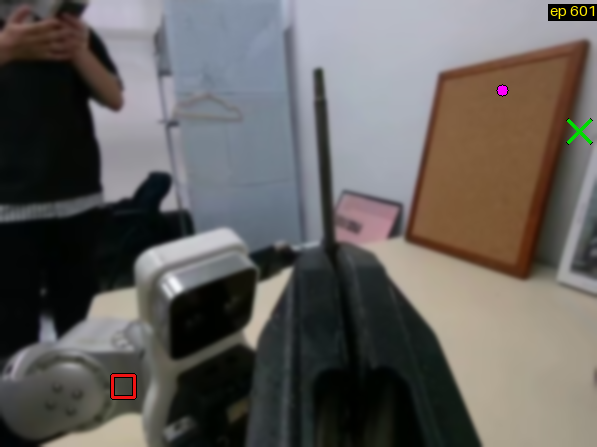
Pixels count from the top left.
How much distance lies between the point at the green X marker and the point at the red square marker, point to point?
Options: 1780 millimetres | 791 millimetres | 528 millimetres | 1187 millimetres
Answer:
791 millimetres
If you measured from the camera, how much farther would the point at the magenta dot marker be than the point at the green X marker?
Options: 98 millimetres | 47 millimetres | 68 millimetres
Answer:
98 millimetres
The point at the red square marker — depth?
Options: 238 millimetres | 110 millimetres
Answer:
238 millimetres
